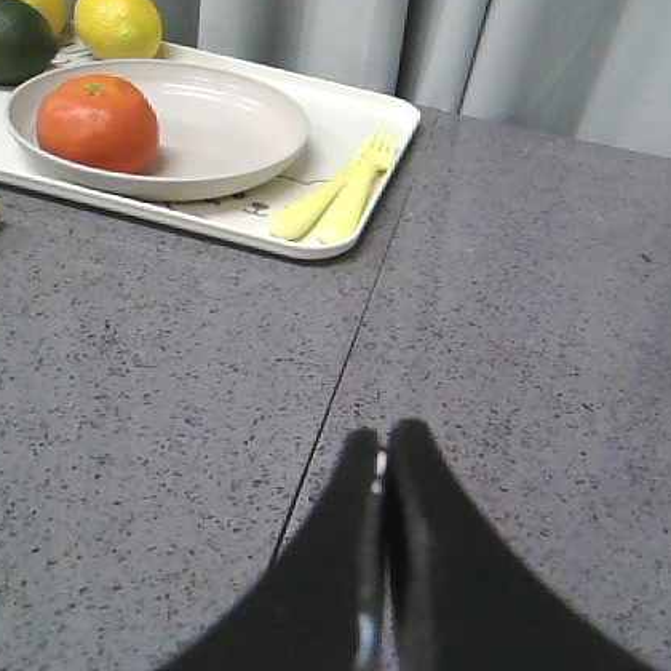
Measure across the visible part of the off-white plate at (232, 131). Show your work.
Real span ≈ 19.4 cm
Edge pixels: (10, 130), (309, 130)
Span in the image = 309 - 10 = 299 px
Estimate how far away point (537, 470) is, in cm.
35.2
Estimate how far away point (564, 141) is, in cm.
68.0
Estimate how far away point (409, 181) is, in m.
0.58
